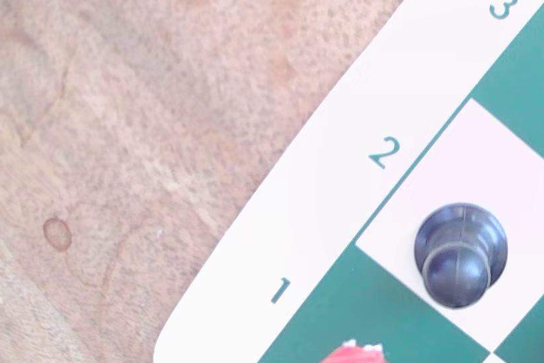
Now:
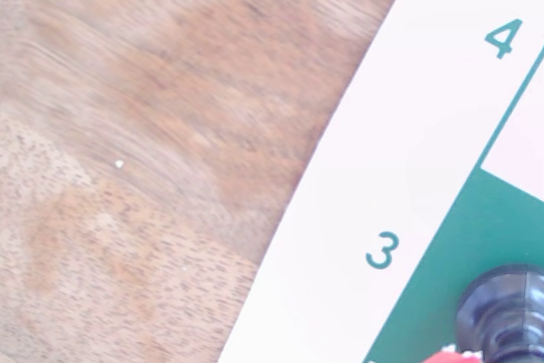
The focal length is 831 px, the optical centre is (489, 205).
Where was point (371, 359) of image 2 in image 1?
[471, 96]
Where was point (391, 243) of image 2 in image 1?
[511, 0]
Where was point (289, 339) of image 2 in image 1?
[407, 67]
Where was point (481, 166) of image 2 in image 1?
out of view
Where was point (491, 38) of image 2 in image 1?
out of view
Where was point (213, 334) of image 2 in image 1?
[341, 58]
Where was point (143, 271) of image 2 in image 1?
out of view
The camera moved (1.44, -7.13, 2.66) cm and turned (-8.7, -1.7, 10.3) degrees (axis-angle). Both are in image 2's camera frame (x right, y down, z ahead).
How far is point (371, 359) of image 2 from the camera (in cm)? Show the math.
Same point in image 1: (471, 96)
Lens distortion: small
Corrected for the turn = (471, 96) rotated by (8.7, 1.7, -10.3) degrees = (464, -32)
Parallax in y = -32 - 359 = -391 px
Pixels from centre = -32 - 205 = -237 px
Depth = (focal length · move down - pixels from centre · move ahead) / parallax = (831 · (-7.13) - (-237) · 2.66) / (-391) = (-5925.03 - (-630.42)) / (-391) = -5294.61 / (-391) = 13.5 cm
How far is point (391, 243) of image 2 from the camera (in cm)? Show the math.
Same point in image 1: (511, 0)
Lens distortion: too large to triangulate
Estimated depth ≈ 12.7 cm
